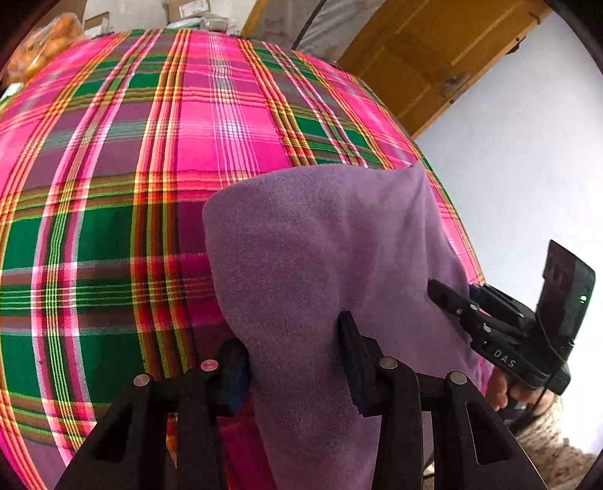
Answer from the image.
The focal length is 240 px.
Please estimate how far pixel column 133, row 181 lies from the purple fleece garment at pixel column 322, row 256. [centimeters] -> 13.5 centimeters.
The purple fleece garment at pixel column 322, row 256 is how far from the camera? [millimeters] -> 124 millimeters.
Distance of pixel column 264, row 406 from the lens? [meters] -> 0.090 meters.
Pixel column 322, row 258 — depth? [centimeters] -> 12.3 centimeters.
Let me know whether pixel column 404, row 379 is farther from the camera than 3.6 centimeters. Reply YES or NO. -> YES.
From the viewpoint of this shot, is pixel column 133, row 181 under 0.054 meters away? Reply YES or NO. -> NO.
